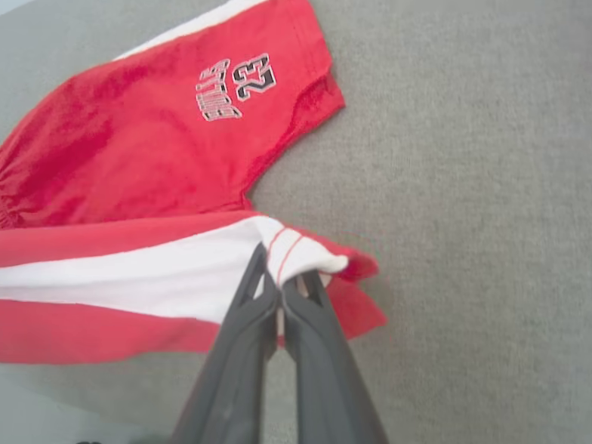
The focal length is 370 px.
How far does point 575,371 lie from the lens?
17.4cm

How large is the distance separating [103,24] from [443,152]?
37.3 cm

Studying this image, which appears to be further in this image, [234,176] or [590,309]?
[234,176]

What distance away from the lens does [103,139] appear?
11.85 inches

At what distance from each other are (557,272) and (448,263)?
0.054 m

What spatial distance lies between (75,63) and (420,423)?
433mm

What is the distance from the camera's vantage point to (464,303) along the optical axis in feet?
0.648

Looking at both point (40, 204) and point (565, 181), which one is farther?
point (40, 204)

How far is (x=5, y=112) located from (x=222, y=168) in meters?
0.288

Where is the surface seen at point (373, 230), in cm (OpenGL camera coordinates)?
(4.7, -0.5, -22.3)

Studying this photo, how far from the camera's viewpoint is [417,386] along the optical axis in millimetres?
193

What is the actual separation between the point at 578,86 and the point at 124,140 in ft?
1.020

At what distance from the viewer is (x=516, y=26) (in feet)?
0.782

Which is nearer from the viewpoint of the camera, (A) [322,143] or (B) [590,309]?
(B) [590,309]

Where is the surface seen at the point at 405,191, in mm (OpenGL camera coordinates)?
(67, 19, -223)

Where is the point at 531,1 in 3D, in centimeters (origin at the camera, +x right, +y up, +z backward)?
(15.5, 14.6, -24.3)

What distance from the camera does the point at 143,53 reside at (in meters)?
0.306

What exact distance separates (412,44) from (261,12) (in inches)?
4.84

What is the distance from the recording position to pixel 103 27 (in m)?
0.387

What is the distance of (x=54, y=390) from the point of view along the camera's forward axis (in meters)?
0.282

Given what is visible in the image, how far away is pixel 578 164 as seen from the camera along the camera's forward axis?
0.652ft
